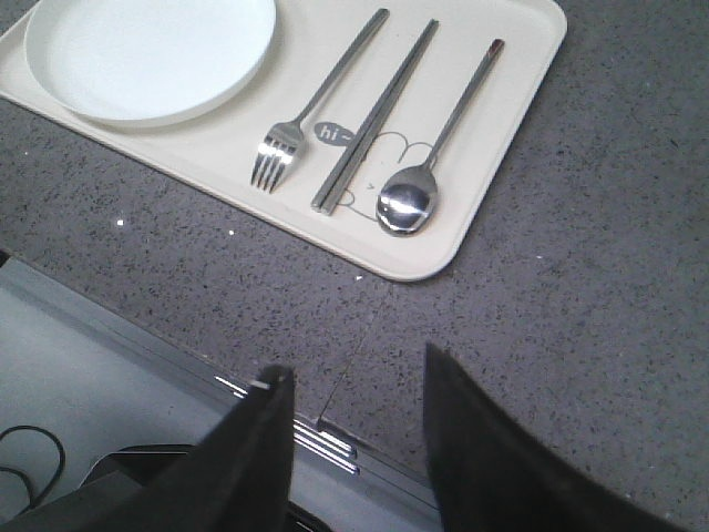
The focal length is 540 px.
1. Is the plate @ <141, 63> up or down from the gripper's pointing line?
up
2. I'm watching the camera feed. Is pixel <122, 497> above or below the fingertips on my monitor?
Below.
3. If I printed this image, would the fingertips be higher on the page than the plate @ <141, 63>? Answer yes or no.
No.
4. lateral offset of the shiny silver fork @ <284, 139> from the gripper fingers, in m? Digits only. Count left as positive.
+0.050
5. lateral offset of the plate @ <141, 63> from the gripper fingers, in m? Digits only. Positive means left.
+0.162
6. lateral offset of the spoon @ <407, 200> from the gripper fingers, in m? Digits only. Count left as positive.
-0.031
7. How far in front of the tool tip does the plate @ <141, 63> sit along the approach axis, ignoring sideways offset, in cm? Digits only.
33.5
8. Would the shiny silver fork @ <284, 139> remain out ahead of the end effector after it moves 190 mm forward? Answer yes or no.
Yes.
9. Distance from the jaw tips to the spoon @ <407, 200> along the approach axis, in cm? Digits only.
24.2
